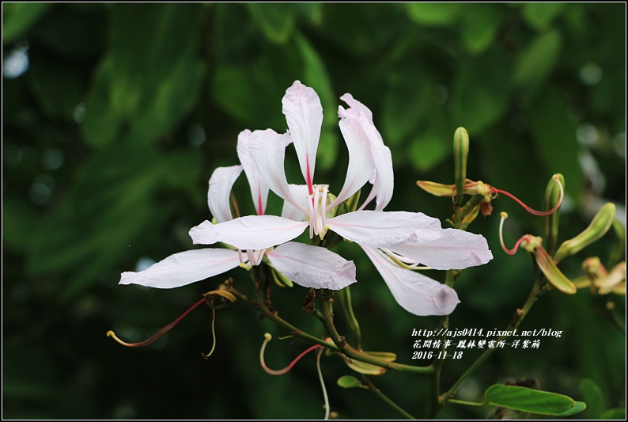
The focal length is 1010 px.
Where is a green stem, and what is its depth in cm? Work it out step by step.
Position in the image: (441, 362)
Endpoints: (433, 417), (451, 270)
Apparent span = √((451 - 433)² + (417 - 270)²) = 148 px
Actual span ≈ 5.5 cm
Depth = focal length × actual span / apparent span = 1010 × 5.5 / 148 = 37.5 cm
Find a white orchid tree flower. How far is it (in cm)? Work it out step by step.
Position in the image: (356, 223)
Endpoints: (249, 142), (460, 268)
Apparent span = √((460 - 249)² + (268 - 142)²) = 246 px
Actual span ≈ 8.5 cm
Depth = focal length × actual span / apparent span = 1010 × 8.5 / 246 = 34.9 cm
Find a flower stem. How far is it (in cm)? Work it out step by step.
Position in the image: (357, 352)
Endpoints: (312, 313), (429, 374)
Apparent span = √((429 - 312)² + (374 - 313)²) = 132 px
Actual span ≈ 4.7 cm
Depth = focal length × actual span / apparent span = 1010 × 4.7 / 132 = 36.0 cm
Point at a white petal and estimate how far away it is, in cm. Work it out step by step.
Position in the image: (183, 268)
Endpoints: (120, 283), (239, 257)
Apparent span = √((239 - 120)² + (283 - 257)²) = 122 px
Actual span ≈ 4.2 cm
Depth = focal length × actual span / apparent span = 1010 × 4.2 / 122 = 34.8 cm
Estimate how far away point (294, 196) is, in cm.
36.8
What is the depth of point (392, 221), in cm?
33.4
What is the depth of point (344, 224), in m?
0.345
